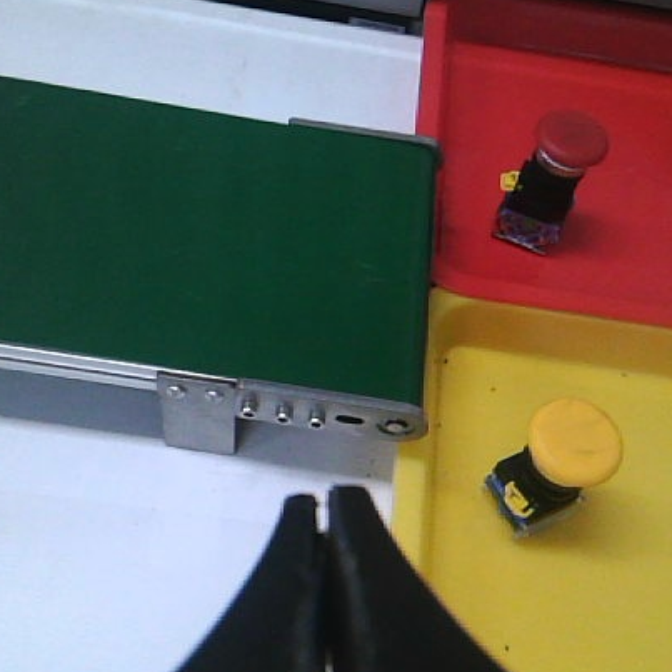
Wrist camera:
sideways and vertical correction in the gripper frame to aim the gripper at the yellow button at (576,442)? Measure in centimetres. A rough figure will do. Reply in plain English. To line the gripper up with the yellow button at (576,442) in its own frame, it should move 10 cm to the right and 9 cm down.
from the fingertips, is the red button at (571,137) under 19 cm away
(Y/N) N
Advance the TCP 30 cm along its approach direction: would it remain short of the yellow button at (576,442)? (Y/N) N
